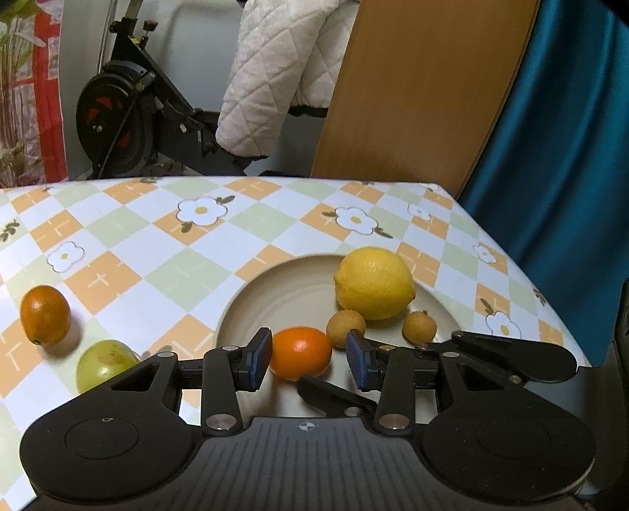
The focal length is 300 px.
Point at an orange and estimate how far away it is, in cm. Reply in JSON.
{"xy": [302, 350], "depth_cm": 16.9}
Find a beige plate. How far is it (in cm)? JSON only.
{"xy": [293, 293], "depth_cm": 23.0}
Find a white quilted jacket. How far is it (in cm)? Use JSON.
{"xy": [291, 43], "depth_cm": 49.9}
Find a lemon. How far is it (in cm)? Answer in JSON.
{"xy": [374, 284], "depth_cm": 20.3}
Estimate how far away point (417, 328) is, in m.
0.216
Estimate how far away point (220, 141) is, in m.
0.670
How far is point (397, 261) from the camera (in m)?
0.214
